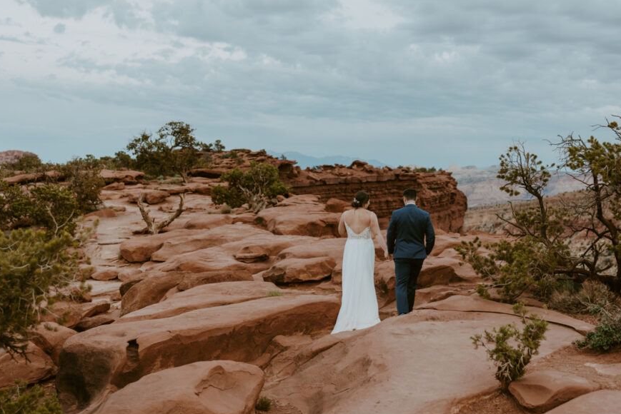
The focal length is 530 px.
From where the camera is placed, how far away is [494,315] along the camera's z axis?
8359 mm

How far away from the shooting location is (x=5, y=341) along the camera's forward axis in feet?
21.2

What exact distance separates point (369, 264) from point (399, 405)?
4912 millimetres

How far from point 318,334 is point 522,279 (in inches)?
150

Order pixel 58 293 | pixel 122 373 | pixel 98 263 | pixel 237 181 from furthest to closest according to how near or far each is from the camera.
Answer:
pixel 237 181
pixel 98 263
pixel 122 373
pixel 58 293

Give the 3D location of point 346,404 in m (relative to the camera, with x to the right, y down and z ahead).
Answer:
(0.41, 2.21, 5.97)

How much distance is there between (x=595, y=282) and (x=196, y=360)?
7212 millimetres

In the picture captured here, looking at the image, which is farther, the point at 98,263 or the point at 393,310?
the point at 98,263

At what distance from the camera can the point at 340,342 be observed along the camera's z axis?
844 cm

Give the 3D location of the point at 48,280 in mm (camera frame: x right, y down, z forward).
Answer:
(-2977, 841, 6141)

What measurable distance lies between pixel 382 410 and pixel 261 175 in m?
23.9

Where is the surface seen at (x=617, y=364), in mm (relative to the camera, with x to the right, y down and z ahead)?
(3519, 1804, 6037)

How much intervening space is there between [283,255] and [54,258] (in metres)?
8.89

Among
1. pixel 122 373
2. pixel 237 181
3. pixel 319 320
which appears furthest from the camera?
pixel 237 181

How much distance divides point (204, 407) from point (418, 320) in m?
3.55

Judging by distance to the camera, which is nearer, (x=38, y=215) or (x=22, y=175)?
(x=38, y=215)

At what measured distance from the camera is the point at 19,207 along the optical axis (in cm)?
2325

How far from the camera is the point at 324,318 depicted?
406 inches

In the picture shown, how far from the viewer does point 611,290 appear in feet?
31.8

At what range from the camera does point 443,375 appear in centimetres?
619

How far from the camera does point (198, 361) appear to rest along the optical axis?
797cm

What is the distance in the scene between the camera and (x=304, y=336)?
9851mm

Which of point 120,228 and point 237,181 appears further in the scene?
point 237,181
